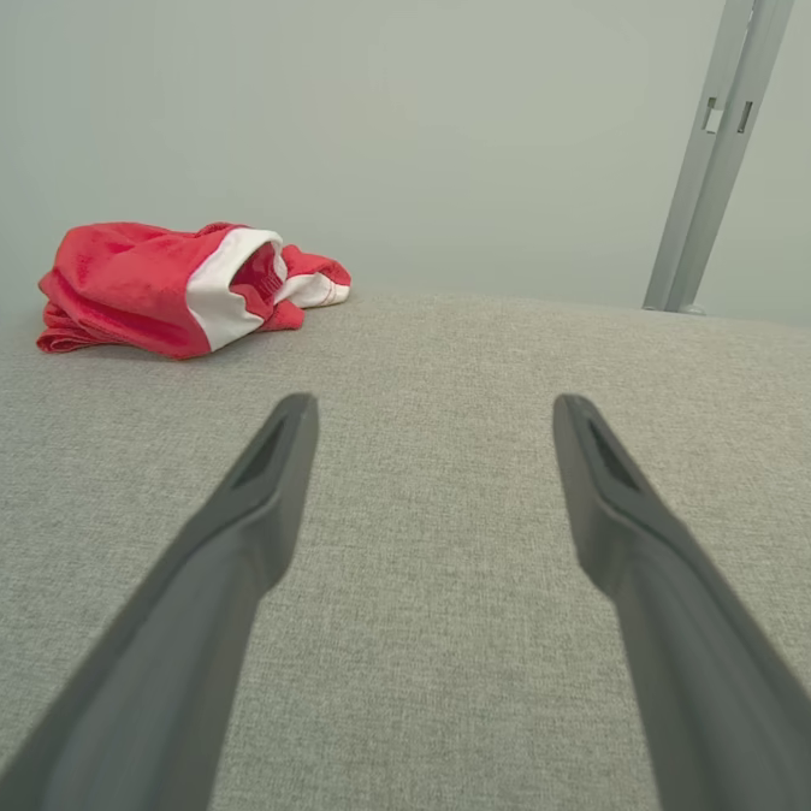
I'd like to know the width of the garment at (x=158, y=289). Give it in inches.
2.8 in
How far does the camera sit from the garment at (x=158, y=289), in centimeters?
30.8 cm
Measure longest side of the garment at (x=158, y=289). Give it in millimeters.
186 mm
